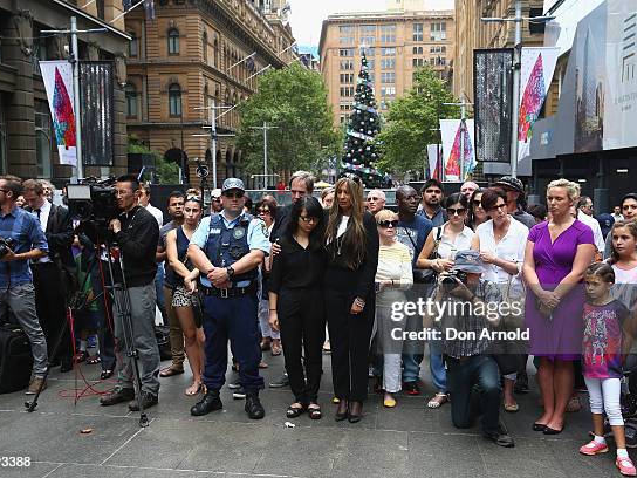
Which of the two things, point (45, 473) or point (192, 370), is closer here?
point (45, 473)

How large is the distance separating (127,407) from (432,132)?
42.9 m

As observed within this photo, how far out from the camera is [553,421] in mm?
5415

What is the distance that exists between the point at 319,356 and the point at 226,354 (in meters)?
0.91

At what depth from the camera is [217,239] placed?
5.70 meters

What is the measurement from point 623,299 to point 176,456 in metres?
3.95

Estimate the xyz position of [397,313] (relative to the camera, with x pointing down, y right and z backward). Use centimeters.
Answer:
(76, 80, -614)

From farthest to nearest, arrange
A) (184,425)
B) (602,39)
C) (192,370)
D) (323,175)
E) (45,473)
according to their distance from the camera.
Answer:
(323,175), (602,39), (192,370), (184,425), (45,473)

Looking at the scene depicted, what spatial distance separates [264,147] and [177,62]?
421 inches

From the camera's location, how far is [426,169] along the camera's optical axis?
5469 centimetres

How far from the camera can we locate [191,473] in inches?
180

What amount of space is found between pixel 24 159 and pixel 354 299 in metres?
23.6

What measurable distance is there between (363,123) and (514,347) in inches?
1865

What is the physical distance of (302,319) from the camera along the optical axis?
224 inches

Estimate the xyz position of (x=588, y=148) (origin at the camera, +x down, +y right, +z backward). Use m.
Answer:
(-3.59, 10.69, -24.00)

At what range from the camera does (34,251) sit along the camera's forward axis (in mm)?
6311

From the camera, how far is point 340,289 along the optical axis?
5.60 metres

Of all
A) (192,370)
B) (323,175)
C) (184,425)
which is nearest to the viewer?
(184,425)

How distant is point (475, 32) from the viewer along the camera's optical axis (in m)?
52.3

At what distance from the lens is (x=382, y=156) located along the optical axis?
5190 centimetres

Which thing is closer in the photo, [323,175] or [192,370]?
[192,370]

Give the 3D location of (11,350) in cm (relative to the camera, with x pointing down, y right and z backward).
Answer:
(119, -327, -637)

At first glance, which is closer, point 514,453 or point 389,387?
point 514,453
